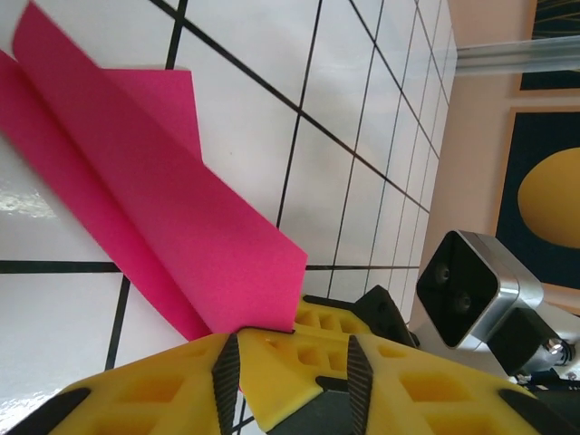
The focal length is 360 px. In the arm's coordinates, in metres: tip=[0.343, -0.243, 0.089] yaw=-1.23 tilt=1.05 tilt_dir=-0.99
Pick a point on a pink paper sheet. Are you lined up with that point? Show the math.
Pink paper sheet: pixel (234, 266)
Going straight down, the gripper lands at: (110, 284)
Offset right in the image ≈ 0.021 m
Offset up in the image ≈ 0.009 m
Image right, in the arm's axes = (cos(yaw), sin(yaw)) = (cos(-1.23), sin(-1.23)) = (0.334, -0.942)
Image up, in the arm's axes = (-sin(yaw), cos(yaw)) = (0.942, 0.334)
Move = offset right * image right + offset up * image up = 0.021 * (0.334, -0.942) + 0.009 * (0.942, 0.334) = (0.015, -0.017) m
Target = tip + move = (0.343, -0.243) + (0.015, -0.017) = (0.358, -0.260) m
Distance to move = sqrt(0.015^2 + (-0.017)^2) = 0.023 m
Lined up (within 0.02 m)? 0.023 >= 0.02, so no
